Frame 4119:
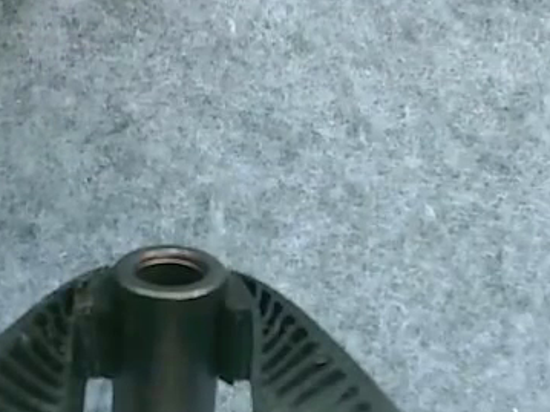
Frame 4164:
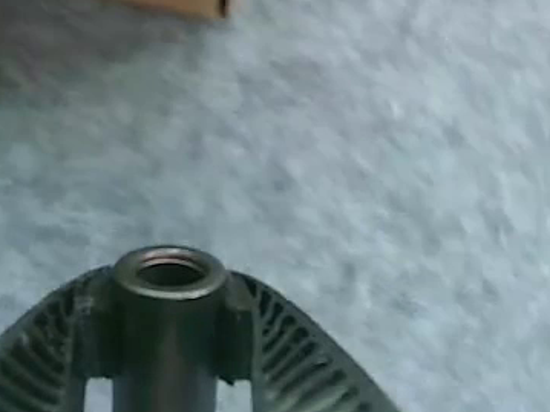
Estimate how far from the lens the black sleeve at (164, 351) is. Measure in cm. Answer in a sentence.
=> The range from the camera to the black sleeve at (164, 351) is 11.1 centimetres.
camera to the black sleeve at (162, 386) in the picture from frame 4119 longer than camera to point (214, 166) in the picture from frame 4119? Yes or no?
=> No
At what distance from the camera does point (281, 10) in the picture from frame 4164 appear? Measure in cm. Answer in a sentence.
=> The scene depth at point (281, 10) in the picture from frame 4164 is 17.8 centimetres.
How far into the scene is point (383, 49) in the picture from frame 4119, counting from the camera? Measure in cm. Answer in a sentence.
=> The distance between the lens and point (383, 49) in the picture from frame 4119 is 16.3 centimetres.
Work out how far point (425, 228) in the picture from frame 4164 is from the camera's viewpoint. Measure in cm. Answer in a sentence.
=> From where the picture was taken, point (425, 228) in the picture from frame 4164 is about 16.8 centimetres away.
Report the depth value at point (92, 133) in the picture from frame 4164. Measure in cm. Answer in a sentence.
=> The range from the camera to point (92, 133) in the picture from frame 4164 is 16.5 centimetres.
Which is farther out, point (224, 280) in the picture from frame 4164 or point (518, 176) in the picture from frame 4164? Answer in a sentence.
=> Of point (224, 280) in the picture from frame 4164 and point (518, 176) in the picture from frame 4164, the one with the larger depth is point (518, 176) in the picture from frame 4164.
